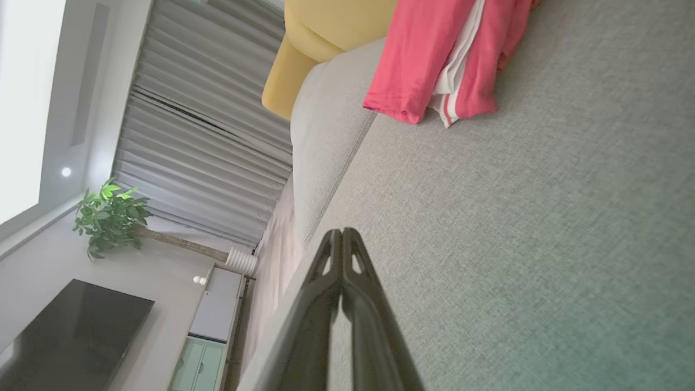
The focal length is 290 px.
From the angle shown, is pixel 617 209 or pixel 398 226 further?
pixel 398 226

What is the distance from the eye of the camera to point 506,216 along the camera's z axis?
0.15 m

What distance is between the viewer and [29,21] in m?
1.98

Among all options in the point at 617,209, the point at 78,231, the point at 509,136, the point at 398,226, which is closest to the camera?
the point at 617,209

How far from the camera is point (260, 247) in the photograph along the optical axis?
11.926 feet

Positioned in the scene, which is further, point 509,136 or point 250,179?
point 250,179

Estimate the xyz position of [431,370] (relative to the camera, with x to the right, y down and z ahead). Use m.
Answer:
(0.048, 0.099, 0.155)

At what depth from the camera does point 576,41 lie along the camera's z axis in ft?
0.53

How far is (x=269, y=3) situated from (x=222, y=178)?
207.8 centimetres

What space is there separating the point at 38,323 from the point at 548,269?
121.94 inches

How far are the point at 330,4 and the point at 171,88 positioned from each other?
3.17 m

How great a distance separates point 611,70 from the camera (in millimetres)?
137

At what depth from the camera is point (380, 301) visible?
7.0cm

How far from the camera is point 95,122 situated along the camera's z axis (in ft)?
10.40

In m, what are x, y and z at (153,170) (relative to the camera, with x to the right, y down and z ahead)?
(-2.445, -0.314, 3.537)

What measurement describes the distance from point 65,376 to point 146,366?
1.711ft

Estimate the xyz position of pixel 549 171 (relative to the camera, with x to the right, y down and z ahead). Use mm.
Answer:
(100, -12, 145)

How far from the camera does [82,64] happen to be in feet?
8.83

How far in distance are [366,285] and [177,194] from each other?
167.58 inches

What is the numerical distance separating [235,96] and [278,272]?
222.5 centimetres

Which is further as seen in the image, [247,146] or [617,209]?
[247,146]

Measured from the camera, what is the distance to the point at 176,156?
3.52 metres

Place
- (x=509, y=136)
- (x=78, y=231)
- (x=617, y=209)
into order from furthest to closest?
(x=78, y=231), (x=509, y=136), (x=617, y=209)
